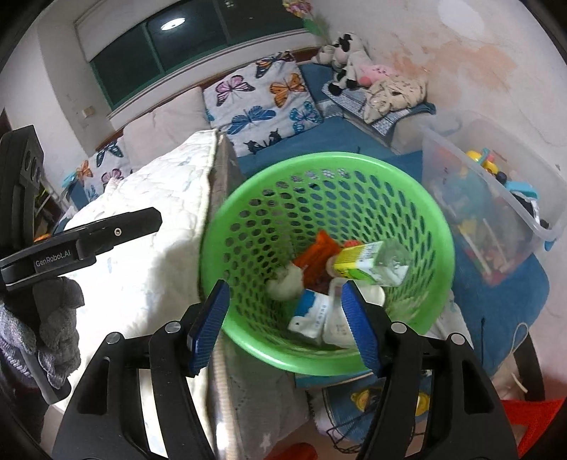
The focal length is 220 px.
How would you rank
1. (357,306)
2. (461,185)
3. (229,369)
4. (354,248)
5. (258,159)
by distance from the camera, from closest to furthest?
1. (357,306)
2. (229,369)
3. (354,248)
4. (461,185)
5. (258,159)

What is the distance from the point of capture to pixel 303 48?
4.691 ft

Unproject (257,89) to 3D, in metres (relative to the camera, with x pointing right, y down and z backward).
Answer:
(-0.143, -0.721, -0.964)

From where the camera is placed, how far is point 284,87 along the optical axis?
983 mm

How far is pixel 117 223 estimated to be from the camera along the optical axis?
0.365ft

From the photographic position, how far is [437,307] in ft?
0.46

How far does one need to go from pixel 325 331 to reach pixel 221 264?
158 mm

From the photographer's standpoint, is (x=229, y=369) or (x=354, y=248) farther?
(x=354, y=248)

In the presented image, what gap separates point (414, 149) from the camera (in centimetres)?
71.4

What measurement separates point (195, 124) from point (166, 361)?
4.005ft

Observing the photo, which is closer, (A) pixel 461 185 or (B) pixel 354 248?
(B) pixel 354 248

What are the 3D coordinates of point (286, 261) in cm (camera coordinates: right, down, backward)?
(0.3, 6.0, -39.7)

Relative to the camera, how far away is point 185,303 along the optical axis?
0.649ft

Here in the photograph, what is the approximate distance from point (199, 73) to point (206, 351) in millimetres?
2062

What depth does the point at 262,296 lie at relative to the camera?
0.32 metres

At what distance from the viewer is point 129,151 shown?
103.6 cm

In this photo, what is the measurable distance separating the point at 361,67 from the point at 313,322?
1130 mm
